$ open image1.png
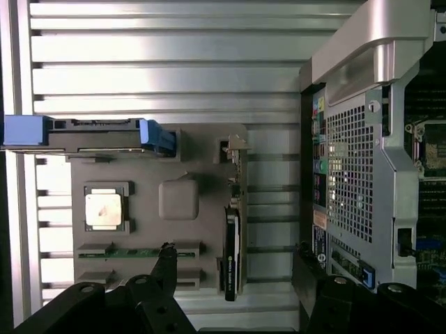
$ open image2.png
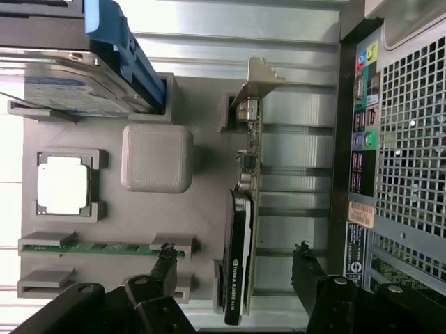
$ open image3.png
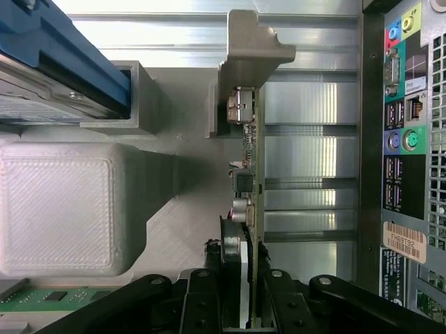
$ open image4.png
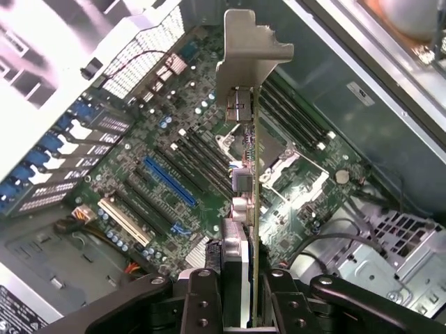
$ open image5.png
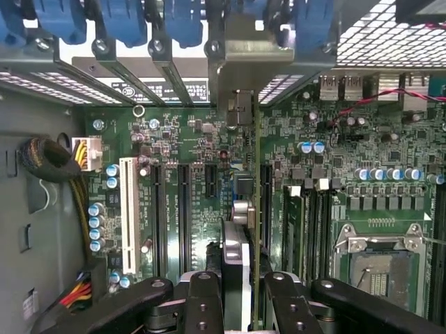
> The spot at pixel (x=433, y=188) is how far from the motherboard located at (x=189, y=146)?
7.8 in
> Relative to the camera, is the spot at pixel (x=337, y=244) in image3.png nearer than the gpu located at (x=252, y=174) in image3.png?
no
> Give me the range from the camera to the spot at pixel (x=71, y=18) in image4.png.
14.7 in
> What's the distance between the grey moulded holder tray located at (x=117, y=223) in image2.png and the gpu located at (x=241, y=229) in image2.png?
5.2 in
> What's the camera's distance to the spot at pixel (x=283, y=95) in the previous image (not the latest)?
14.6 in
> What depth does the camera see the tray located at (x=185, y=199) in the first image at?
8.0 in
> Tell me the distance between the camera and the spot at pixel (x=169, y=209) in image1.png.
8.0 in
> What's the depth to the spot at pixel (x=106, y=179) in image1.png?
13.3 in
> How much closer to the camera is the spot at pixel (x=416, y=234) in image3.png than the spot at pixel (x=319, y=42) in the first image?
7.5 in
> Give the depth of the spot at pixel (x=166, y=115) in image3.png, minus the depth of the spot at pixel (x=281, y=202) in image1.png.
-6.3 in
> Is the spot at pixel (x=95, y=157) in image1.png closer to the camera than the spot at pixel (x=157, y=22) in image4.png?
no
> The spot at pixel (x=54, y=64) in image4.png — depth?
14.9 in
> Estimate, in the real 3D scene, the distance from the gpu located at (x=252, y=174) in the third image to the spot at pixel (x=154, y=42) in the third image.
5.2 in
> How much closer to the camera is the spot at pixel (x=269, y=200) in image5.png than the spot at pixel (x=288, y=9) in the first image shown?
5.4 in
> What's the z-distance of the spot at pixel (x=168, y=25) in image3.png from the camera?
7.8 in
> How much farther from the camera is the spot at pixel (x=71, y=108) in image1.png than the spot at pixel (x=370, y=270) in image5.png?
4.9 in
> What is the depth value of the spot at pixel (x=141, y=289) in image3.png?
3.7 in
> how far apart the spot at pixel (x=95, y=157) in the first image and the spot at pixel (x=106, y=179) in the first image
1.8 in
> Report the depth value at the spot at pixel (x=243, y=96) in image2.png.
6.7 in
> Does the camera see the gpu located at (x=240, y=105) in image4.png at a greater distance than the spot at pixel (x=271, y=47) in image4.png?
yes
